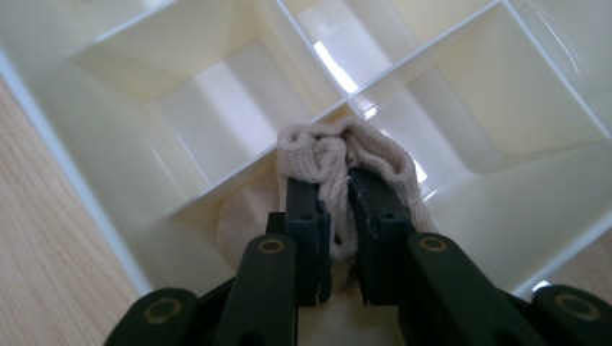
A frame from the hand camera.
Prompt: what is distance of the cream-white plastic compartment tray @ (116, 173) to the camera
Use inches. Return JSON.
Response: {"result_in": 3.1}

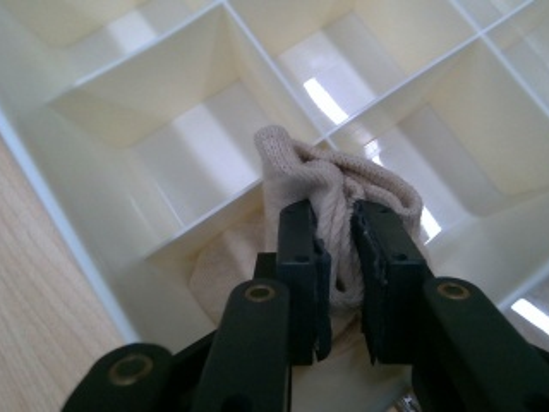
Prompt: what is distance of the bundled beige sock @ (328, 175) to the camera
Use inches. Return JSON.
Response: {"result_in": 3.4}

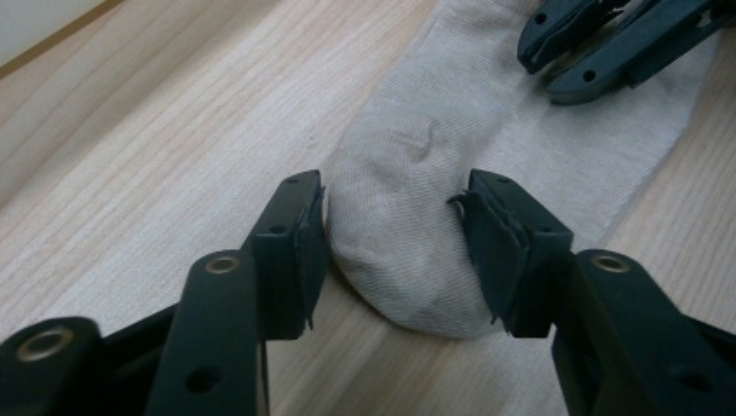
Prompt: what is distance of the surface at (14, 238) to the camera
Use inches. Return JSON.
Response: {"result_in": 4.2}

